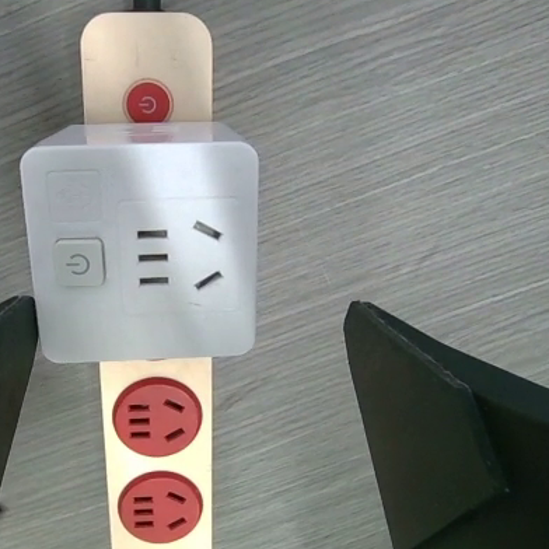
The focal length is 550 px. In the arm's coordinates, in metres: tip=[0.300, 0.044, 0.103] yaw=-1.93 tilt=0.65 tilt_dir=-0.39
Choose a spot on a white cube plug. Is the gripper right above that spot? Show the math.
White cube plug: at (140, 248)
Spot straight below the gripper: (187, 313)
Offset right in the picture ≈ -0.011 m
Offset up in the picture ≈ 0.019 m
Picture right, in the arm's axes = (cos(yaw), sin(yaw)) = (cos(-1.93), sin(-1.93)) = (-0.352, -0.936)
Picture up, in the arm's axes = (-sin(yaw), cos(yaw)) = (0.936, -0.352)
Move = offset right * picture right + offset up * picture up = -0.011 * (-0.352, -0.936) + 0.019 * (0.936, -0.352) = (0.022, 0.004) m
New position = tip + move = (0.300, 0.044) + (0.022, 0.004) = (0.322, 0.048) m
Length of the move = sqrt(0.022^2 + 0.004^2) = 0.022 m
Lined up (within 0.02 m)? 0.022 >= 0.02, so no
